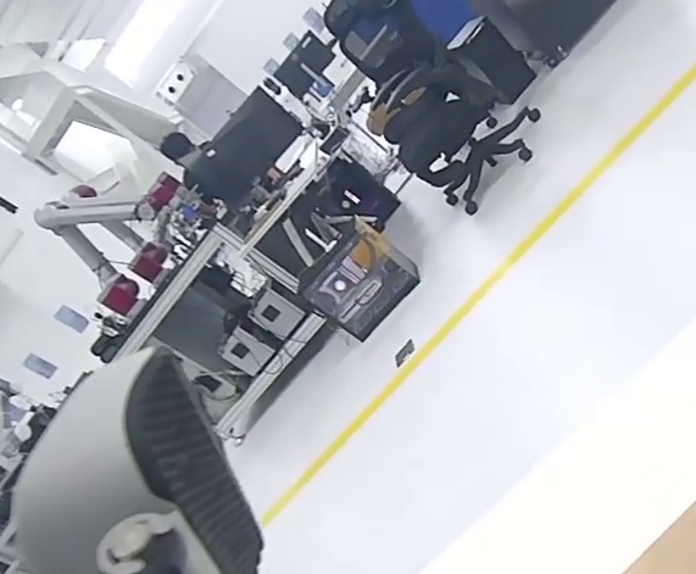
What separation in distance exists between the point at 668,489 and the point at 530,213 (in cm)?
216.3

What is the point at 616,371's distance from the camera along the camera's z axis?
142.4 cm

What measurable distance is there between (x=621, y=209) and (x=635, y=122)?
1.722 ft

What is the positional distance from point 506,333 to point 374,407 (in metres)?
0.761

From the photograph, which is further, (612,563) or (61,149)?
(61,149)

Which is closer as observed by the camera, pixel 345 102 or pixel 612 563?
pixel 612 563

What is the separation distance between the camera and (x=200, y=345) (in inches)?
149.63

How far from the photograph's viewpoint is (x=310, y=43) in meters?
5.343

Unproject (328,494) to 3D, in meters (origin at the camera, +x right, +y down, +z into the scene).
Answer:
(-0.090, 0.838, 2.364)

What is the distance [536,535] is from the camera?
0.502 m

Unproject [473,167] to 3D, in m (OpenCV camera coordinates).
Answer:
(0.638, -0.617, 3.033)

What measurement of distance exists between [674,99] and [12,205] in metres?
5.840

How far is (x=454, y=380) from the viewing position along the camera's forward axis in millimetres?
2107

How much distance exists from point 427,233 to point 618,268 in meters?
1.751

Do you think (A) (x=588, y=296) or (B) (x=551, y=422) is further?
(A) (x=588, y=296)

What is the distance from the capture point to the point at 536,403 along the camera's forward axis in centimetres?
161.7

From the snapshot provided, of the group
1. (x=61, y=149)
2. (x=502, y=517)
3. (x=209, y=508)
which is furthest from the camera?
(x=61, y=149)

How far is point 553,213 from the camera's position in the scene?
2289 mm

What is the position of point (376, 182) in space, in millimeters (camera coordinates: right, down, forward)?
(203, -731, 4280)

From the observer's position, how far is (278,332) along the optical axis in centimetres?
359.6

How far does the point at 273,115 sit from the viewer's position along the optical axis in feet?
12.354

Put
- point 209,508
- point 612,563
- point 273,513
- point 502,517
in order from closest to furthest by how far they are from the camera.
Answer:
point 209,508, point 612,563, point 502,517, point 273,513

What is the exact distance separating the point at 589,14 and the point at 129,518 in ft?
12.694
